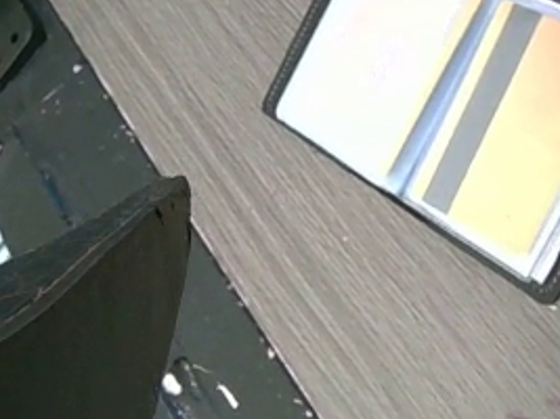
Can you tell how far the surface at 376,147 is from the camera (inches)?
13.2
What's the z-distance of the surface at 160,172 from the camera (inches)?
16.3
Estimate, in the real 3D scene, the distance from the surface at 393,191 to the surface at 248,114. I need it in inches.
3.5
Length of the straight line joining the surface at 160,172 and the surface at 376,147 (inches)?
5.0
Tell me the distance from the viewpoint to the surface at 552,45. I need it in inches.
11.4
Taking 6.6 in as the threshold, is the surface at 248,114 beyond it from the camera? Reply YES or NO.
YES.
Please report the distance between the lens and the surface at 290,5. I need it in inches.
14.7
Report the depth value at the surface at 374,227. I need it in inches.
13.4
